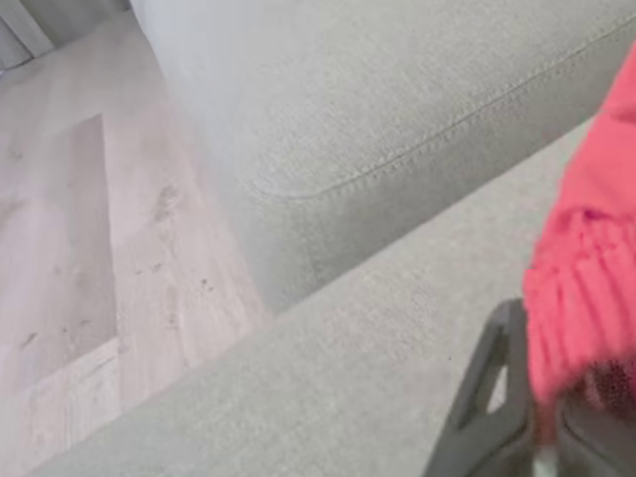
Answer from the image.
Input: Tell me how far into the scene the spot at column 221, row 417 sits, measured from the camera. I need it in centimeters. Number only.
Output: 24.8
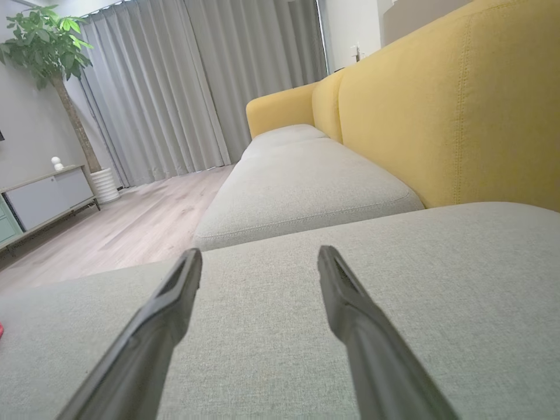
Input: Tell me how far into the scene the spot at column 102, row 150 sits, measured from the camera. I need it in centimeters. Number only.
Output: 364.1
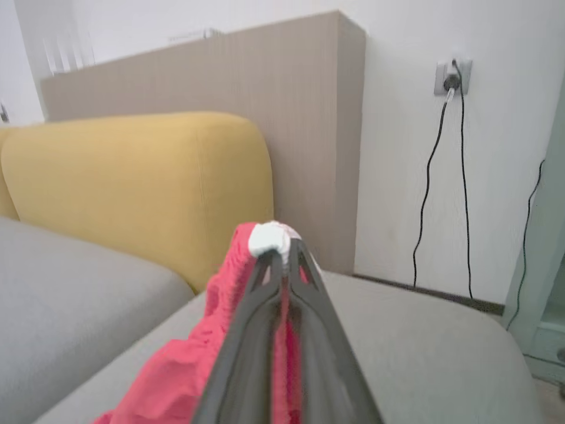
Input: Tell me how far into the scene the spot at column 501, row 118 sits, measured from the camera. I need it in centimeters. Number only.
Output: 80.1
